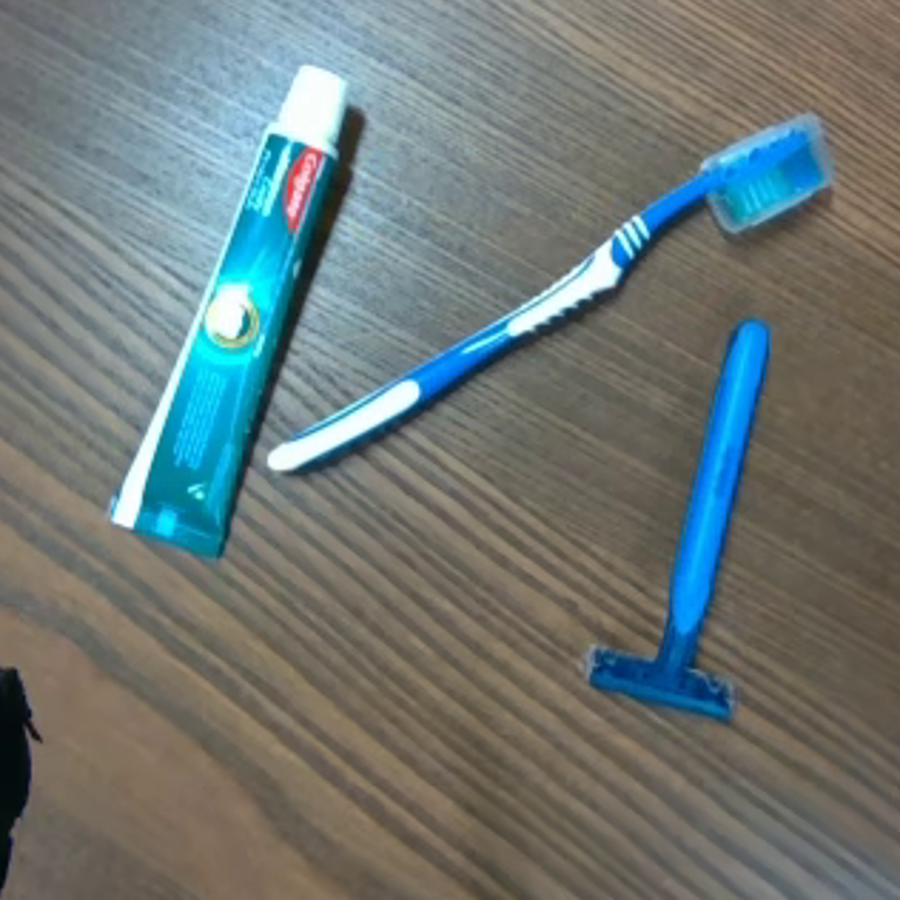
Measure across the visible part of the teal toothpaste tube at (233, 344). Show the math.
True size ≈ 14.4 cm
Opposite edges: (162, 541), (331, 75)
Apparent size = √((331 − 162)² + (541 − 75)²) = 496 px
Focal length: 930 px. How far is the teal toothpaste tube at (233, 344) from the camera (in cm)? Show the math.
Distance from the camera = focal length × true size ÷ apparent size = 930 × 14.4 ÷ 496 = 27.0 cm
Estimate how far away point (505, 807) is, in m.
0.27
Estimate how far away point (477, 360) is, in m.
0.27
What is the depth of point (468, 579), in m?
0.27
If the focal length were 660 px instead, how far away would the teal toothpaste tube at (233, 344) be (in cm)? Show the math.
Distance from the camera = focal length × true size ÷ apparent size = 660 × 14.4 ÷ 496 = 19.2 cm
